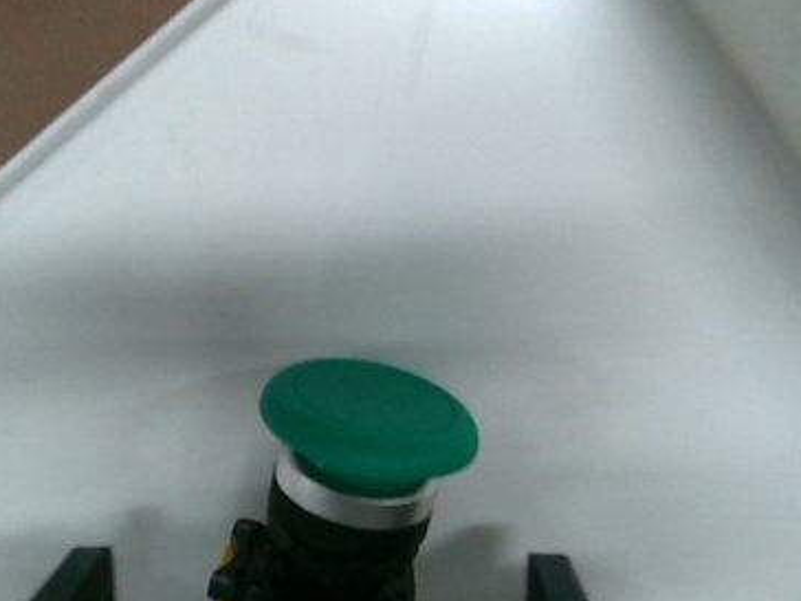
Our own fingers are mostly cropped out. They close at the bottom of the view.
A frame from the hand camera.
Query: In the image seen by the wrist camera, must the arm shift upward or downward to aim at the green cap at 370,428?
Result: up
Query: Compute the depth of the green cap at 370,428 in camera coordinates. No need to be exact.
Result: ~16 cm
